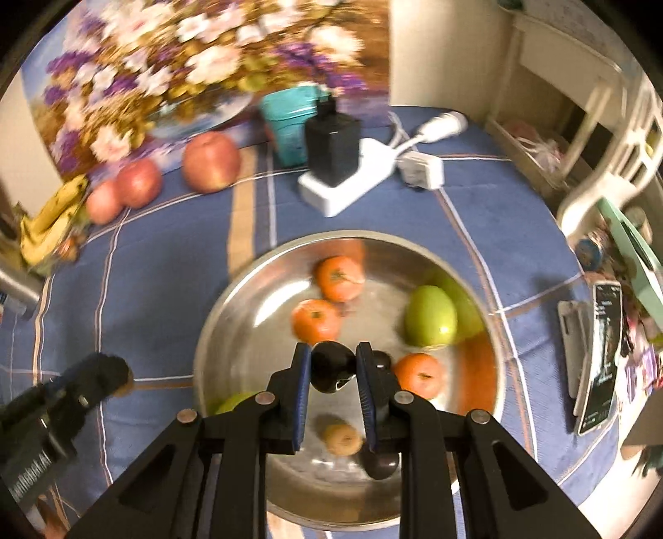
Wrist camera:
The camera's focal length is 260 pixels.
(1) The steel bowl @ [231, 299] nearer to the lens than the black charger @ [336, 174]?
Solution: yep
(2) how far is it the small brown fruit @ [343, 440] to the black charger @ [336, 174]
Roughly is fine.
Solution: 22 cm
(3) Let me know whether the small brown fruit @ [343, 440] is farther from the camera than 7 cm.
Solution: yep
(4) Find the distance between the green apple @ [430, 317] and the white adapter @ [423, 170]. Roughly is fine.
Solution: 17 cm
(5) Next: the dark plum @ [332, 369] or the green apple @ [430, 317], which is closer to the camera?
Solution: the dark plum
